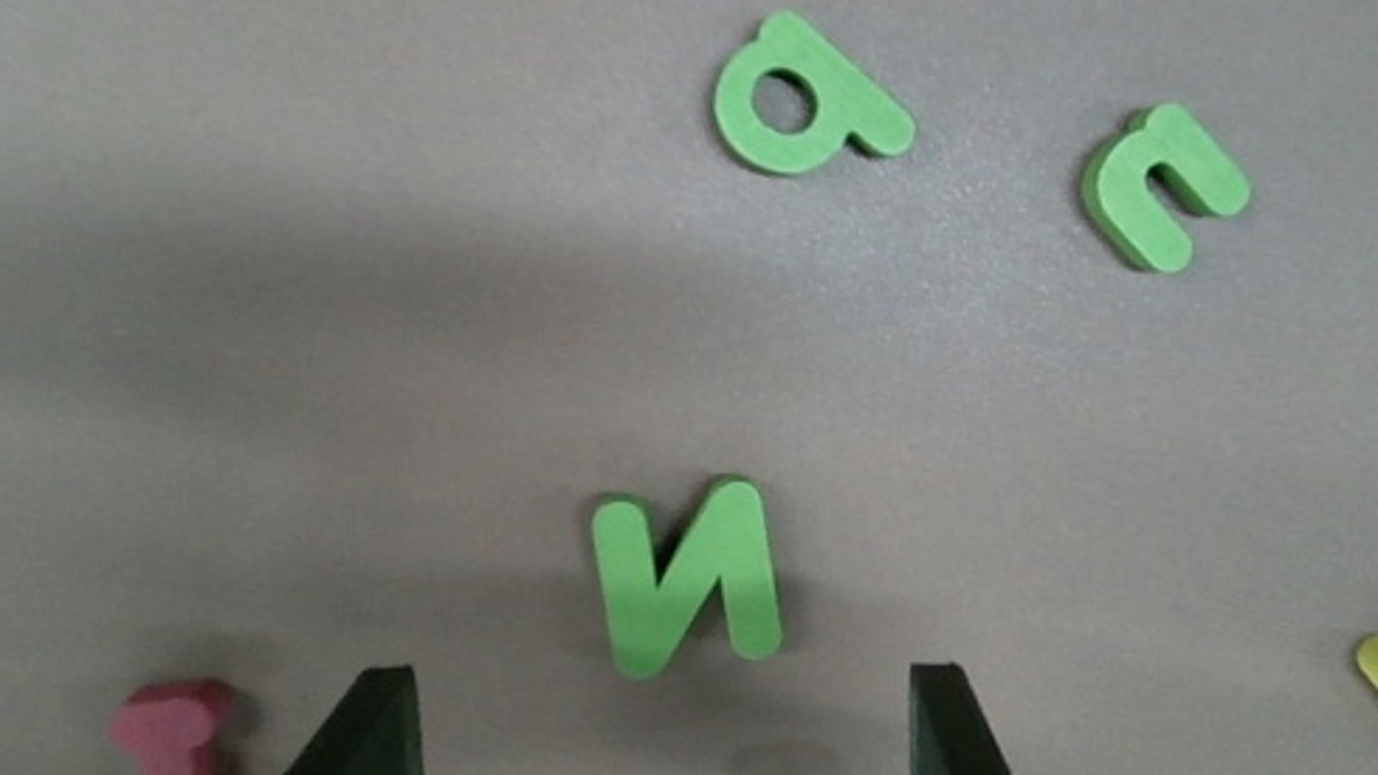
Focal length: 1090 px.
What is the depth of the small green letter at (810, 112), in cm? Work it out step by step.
Actual size ≈ 2.3 cm
Edges: (760, 168), (853, 66)
Size in the image = sqrt((853 - 760)^2 + (168 - 66)^2) = 138 px
Depth = focal length * actual size / size in the image = 1090 * 2.3 / 138 = 18.2 cm
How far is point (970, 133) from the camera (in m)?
0.19
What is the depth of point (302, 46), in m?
0.18
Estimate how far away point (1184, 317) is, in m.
0.20
